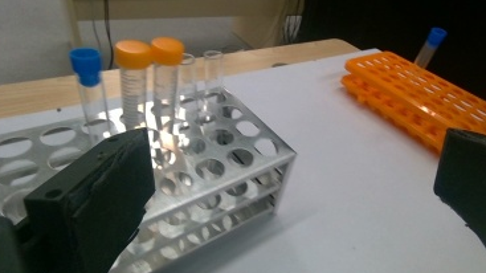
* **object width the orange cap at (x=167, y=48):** 2 cm
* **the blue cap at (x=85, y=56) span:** 2 cm
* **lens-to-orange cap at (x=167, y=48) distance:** 18 cm
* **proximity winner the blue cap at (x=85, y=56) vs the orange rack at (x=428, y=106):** the blue cap
